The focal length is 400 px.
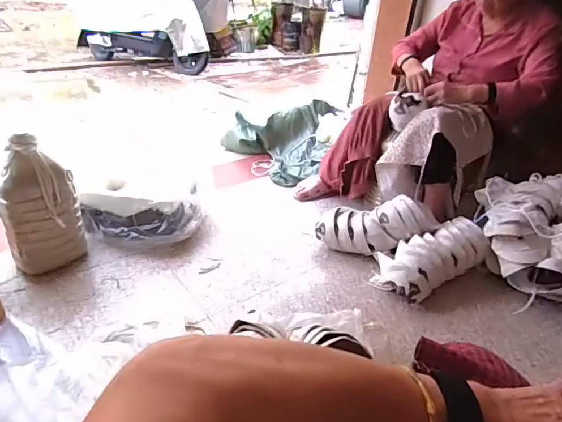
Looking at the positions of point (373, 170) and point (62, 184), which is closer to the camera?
point (62, 184)

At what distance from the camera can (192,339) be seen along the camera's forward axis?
0.765 feet

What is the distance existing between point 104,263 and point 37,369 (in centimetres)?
45.3

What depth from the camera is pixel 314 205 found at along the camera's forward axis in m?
1.60

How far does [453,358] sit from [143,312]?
0.84m

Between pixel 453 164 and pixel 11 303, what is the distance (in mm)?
1362

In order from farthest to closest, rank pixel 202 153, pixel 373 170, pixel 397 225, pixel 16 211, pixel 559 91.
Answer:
pixel 202 153 → pixel 559 91 → pixel 373 170 → pixel 397 225 → pixel 16 211

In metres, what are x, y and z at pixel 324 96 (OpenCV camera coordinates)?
(0.296, -0.788, 2.779)

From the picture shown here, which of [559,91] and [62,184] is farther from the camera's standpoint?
[559,91]

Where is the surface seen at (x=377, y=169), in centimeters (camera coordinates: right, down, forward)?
(33.5, -14.5, 142.5)

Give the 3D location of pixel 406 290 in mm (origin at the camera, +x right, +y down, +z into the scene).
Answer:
(344, 219, 1129)

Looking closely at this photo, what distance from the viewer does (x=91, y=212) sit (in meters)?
1.28

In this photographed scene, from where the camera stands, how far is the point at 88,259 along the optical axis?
4.059 ft

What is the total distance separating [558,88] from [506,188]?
0.66 metres

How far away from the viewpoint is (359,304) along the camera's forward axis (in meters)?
1.15

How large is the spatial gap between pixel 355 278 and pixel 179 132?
5.394 feet

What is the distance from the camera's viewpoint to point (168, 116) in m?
2.78

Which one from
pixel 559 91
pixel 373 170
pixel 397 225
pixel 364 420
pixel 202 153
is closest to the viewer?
pixel 364 420

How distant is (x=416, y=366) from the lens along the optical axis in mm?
283

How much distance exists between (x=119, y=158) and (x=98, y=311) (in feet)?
4.05

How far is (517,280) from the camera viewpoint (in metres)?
1.21

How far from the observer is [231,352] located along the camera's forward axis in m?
0.22

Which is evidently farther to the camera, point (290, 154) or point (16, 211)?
point (290, 154)
